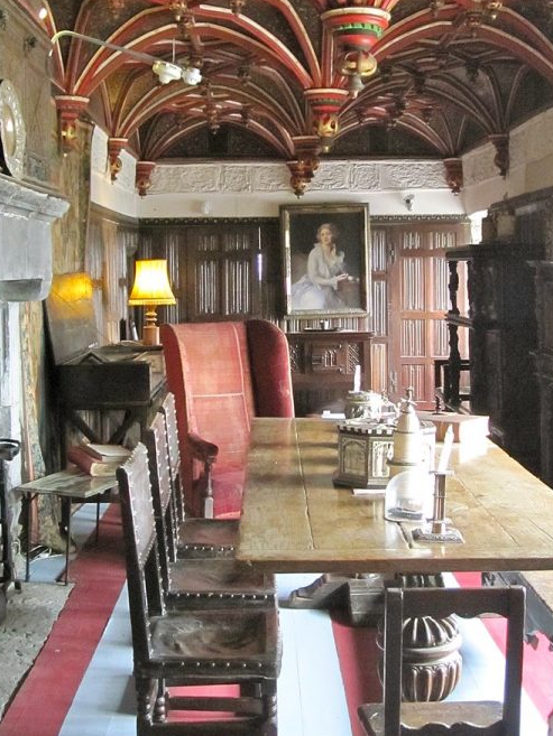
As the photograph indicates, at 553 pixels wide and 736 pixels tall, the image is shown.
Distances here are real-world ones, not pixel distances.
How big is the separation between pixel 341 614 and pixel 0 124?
114 inches

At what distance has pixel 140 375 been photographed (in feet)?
22.3

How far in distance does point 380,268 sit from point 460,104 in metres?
3.14

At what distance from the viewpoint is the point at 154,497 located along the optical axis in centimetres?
358

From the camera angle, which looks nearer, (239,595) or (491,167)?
(239,595)

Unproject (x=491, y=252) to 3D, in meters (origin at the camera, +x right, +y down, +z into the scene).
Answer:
(1.99, -1.07, 8.71)

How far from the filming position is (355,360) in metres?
12.0

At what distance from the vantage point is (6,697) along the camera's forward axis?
3.94 metres

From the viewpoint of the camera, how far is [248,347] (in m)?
6.30

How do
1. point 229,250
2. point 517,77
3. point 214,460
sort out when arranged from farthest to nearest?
point 229,250
point 517,77
point 214,460

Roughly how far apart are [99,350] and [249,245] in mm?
5659

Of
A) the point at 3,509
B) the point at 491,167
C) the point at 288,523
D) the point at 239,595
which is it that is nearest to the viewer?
the point at 288,523

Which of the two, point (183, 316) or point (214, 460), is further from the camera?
point (183, 316)

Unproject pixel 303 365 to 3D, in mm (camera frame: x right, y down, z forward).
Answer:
(346, -32, 12202)

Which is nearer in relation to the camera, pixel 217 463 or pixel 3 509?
pixel 3 509

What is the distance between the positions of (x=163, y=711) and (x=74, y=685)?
2.27ft

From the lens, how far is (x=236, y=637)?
3.21 meters

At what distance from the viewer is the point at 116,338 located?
33.1 feet

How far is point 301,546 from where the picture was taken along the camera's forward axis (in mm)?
2717

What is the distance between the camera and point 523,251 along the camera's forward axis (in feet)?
28.3

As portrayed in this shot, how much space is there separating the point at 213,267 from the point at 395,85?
3.94 metres

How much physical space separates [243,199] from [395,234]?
6.94 ft

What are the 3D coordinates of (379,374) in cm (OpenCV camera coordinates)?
(141, 9, 1293)
